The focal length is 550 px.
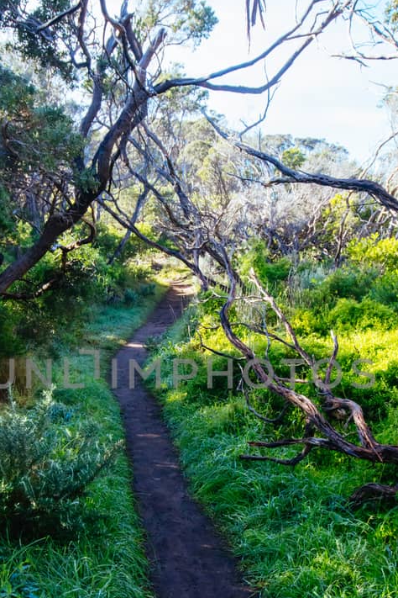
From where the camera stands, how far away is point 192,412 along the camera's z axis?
7.13 metres

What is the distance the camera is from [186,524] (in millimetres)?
4685

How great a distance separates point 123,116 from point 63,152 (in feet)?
3.30

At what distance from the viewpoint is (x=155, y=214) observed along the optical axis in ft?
35.8

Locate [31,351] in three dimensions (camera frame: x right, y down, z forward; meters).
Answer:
(-2.26, 0.73, 7.31)

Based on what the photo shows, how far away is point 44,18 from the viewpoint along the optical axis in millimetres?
6735

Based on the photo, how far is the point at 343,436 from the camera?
5.03m

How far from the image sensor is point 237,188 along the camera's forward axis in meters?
16.1

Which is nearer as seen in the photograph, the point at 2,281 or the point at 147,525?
the point at 147,525

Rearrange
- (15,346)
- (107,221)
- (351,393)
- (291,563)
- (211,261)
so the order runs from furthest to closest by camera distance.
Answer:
(107,221) > (211,261) > (15,346) > (351,393) > (291,563)

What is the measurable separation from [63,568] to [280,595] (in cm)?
148

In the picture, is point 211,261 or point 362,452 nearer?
point 362,452

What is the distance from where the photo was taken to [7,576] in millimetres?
3075

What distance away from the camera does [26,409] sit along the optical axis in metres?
6.19

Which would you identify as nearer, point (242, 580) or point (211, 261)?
point (242, 580)

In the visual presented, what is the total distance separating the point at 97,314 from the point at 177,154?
5.48 metres

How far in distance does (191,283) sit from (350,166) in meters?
6.91

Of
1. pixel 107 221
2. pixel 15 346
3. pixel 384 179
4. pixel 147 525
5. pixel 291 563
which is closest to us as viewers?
pixel 291 563

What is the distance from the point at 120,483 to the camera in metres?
5.20

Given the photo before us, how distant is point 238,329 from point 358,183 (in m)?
5.71

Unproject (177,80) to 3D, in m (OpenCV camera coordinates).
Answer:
(-0.11, -1.07, 2.93)

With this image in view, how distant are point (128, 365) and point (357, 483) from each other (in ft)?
21.9

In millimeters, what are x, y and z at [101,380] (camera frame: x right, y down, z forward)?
(-1666, 1425, 9211)
